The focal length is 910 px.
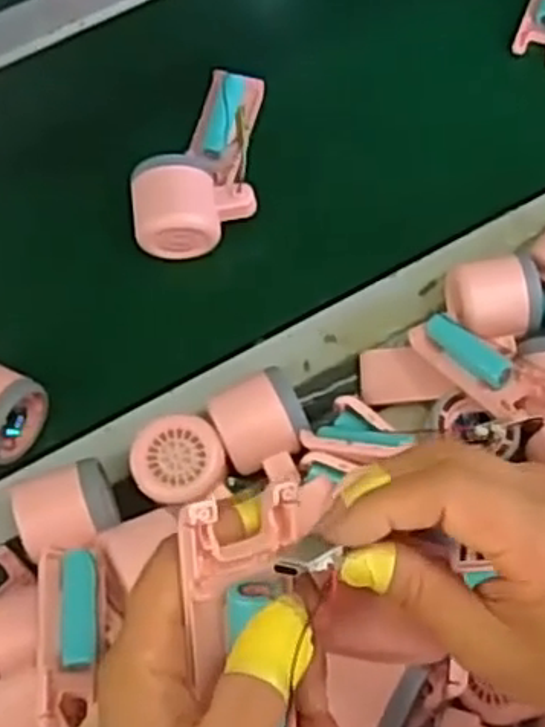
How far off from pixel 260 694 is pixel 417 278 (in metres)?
0.44

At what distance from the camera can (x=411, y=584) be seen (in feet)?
0.93

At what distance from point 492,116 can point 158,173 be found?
311mm

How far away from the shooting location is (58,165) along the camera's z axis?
0.76 m

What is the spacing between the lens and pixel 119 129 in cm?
76.4

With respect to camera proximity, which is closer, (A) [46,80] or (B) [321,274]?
(A) [46,80]

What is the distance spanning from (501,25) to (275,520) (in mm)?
605

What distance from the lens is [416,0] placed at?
78.0 centimetres

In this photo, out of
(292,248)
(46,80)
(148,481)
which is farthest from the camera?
(292,248)

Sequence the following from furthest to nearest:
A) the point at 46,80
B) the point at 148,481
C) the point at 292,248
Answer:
the point at 292,248
the point at 46,80
the point at 148,481

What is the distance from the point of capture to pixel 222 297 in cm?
76.7

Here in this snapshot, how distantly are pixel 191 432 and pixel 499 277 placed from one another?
0.23m

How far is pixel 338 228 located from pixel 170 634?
0.58 m

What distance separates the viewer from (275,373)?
0.59 meters

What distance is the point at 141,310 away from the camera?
77.3 cm

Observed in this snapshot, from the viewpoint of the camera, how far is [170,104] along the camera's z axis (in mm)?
779

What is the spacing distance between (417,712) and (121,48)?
1.823 feet

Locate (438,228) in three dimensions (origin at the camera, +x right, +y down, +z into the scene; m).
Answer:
(0.151, -0.120, 0.814)

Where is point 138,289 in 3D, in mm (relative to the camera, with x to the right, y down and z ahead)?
(-107, -58, 772)

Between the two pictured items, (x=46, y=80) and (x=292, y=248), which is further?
(x=292, y=248)

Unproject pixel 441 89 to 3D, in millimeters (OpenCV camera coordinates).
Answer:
(149, -235, 793)

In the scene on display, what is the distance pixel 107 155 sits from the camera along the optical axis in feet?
2.50
